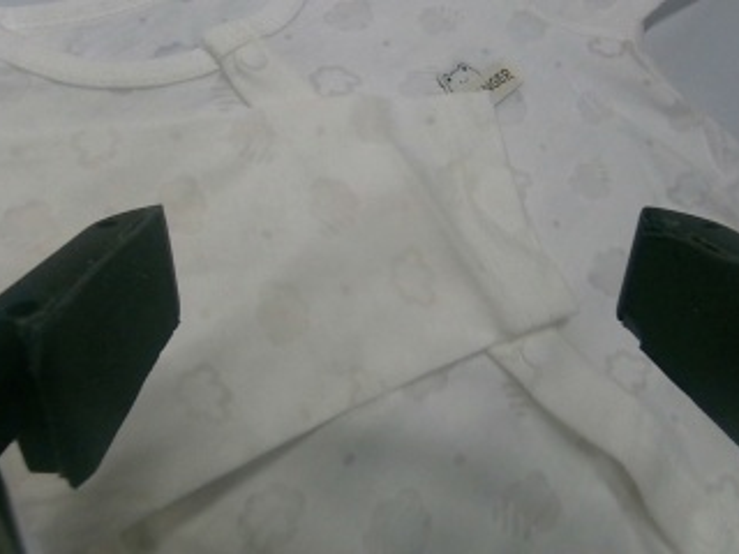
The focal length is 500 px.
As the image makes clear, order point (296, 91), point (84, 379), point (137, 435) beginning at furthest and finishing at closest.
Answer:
point (296, 91)
point (137, 435)
point (84, 379)

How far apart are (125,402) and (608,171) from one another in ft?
0.57

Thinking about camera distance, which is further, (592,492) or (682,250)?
(592,492)

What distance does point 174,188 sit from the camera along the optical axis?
0.15 m

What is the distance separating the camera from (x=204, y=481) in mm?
123

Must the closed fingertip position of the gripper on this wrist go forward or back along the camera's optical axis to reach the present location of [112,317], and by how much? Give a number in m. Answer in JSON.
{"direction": "back", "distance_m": 0.035}

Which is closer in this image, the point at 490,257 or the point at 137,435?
the point at 137,435

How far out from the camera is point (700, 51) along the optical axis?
219 mm

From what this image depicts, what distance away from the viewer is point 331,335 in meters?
0.14

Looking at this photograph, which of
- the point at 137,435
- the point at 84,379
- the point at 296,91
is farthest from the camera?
the point at 296,91

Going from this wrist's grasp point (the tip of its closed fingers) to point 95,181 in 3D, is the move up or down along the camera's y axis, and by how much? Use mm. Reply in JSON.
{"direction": "up", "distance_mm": 23}

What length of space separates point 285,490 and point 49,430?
0.07m

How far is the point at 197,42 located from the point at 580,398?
0.546 feet

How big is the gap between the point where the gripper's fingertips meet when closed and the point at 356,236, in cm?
4.1

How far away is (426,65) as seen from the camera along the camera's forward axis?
18.2 centimetres

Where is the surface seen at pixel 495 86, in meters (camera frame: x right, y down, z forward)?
(0.047, -0.071, 0.186)

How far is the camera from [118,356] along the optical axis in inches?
2.96

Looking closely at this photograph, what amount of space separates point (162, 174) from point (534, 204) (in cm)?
12.0

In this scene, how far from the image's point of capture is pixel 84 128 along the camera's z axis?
14.8cm

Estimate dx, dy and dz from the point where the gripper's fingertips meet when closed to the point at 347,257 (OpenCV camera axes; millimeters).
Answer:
(-11, -1, 38)

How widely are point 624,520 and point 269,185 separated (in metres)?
0.14

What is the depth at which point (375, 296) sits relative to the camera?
14.3cm

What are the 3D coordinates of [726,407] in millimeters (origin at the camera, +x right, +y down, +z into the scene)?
(53, 19, 74)

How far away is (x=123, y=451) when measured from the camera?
12.0cm

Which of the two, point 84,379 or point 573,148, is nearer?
point 84,379

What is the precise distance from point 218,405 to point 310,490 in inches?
1.27

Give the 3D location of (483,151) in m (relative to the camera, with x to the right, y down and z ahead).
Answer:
(0.039, -0.044, 0.173)
